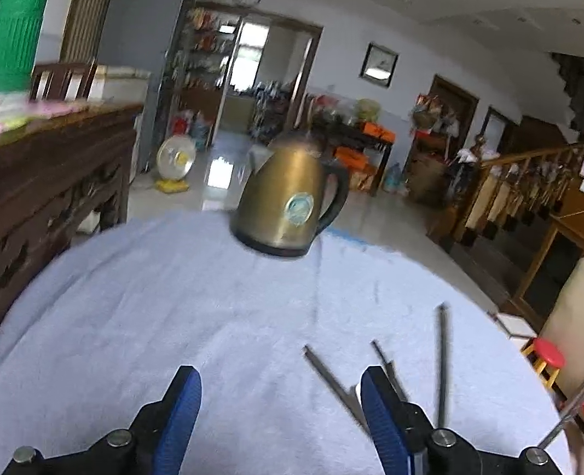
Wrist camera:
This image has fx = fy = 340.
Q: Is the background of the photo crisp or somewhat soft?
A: The background looks somewhat soft, without crisp fine detail.
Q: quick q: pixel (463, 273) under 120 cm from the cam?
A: no
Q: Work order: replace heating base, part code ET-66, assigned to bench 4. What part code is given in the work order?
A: The part code is ET-66.
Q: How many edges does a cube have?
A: A cube has 12 edges.
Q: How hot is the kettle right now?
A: I can't tell its temperature from a photo.
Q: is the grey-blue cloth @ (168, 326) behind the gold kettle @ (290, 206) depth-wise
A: no
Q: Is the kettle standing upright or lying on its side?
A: It is standing upright.
